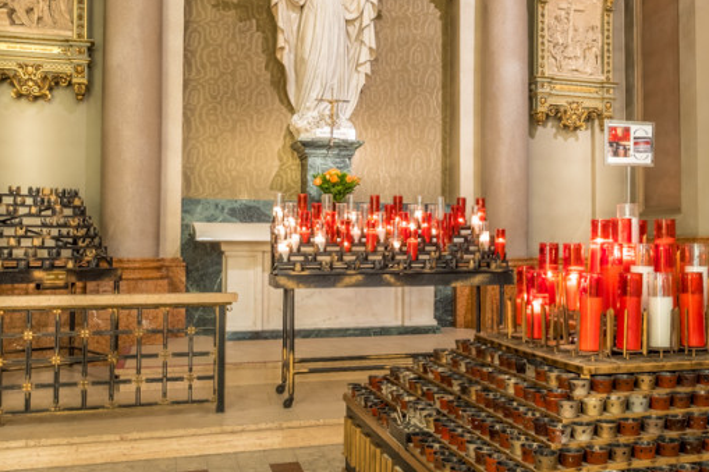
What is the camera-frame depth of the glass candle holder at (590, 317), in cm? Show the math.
Edges: (591, 273), (590, 352)
Physical size across the line of sight ~ 26.3 cm
Size in the image = sqrt((591 - 590)**2 + (352 - 273)**2) = 79 px
Focal length ~ 740 px
Distance from the camera = focal length * physical size / size in the image = 740 * 26.3 / 79 = 246.4 cm
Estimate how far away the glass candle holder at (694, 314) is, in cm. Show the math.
Edges: (691, 270), (693, 348)
Physical size across the line of sight ~ 26.8 cm
Size in the image = sqrt((693 - 691)**2 + (348 - 270)**2) = 78 px
Distance from the camera = focal length * physical size / size in the image = 740 * 26.8 / 78 = 254.3 cm
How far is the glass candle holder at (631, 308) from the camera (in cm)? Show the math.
Edges: (629, 271), (628, 352)
Physical size across the line of sight ~ 26.5 cm
Size in the image = sqrt((629 - 628)**2 + (352 - 271)**2) = 81 px
Distance from the camera = focal length * physical size / size in the image = 740 * 26.5 / 81 = 242.1 cm
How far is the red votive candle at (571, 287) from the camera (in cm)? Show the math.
Edges: (573, 269), (569, 311)
Physical size across the line of sight ~ 14.4 cm
Size in the image = sqrt((573 - 569)**2 + (311 - 269)**2) = 42 px
Distance from the camera = focal length * physical size / size in the image = 740 * 14.4 / 42 = 253.7 cm
